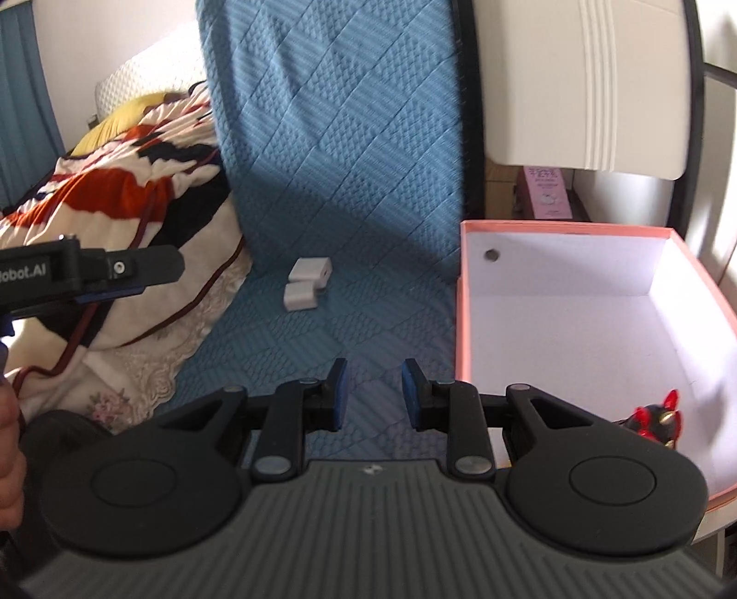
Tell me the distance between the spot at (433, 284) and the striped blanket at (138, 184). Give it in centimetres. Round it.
48 cm.
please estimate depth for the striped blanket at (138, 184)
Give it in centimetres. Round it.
41 cm.
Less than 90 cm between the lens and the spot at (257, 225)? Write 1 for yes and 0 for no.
1
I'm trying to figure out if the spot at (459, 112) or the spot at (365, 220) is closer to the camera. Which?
The spot at (459, 112).
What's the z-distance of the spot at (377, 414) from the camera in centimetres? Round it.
34 cm.
